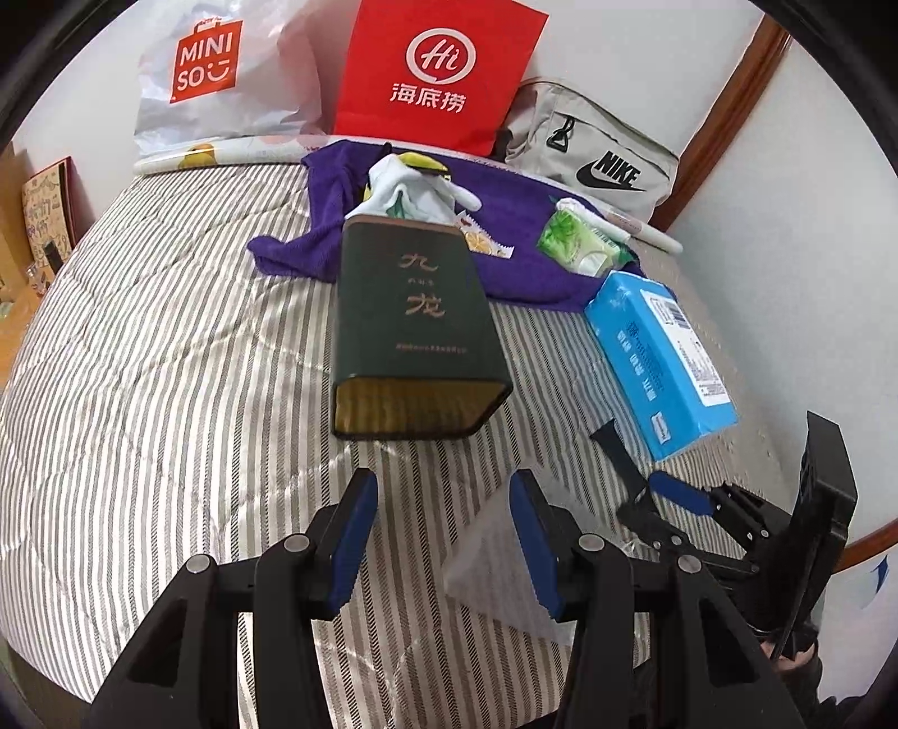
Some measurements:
[request] The dark green box at <419, 360>: how wide? Roughly is fine.
[reply] 7 cm
[request] What's the range from the camera to the grey Nike bag at <566, 140>? Roughly is fine.
[reply] 38 cm
[request] Which of the dark green box at <419, 360> and the purple towel at <516, 211> is the camera farther from?
[reply] The purple towel
[request] What is the depth value of the red paper bag at <394, 95>? Roughly is fine.
[reply] 31 cm
